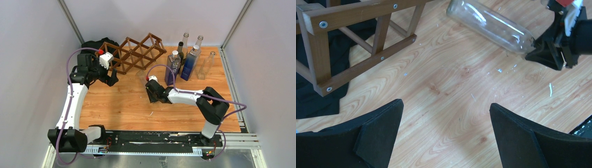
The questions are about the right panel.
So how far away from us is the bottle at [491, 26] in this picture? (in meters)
Roughly 0.373 m.

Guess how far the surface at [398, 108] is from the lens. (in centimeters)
Roughly 13.9 cm.

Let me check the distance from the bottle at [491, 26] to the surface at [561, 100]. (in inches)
Roughly 10.0 in.

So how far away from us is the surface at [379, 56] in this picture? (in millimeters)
Roughly 273 mm.

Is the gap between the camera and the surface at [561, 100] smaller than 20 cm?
No.

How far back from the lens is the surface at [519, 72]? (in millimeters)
Roughly 375 mm.

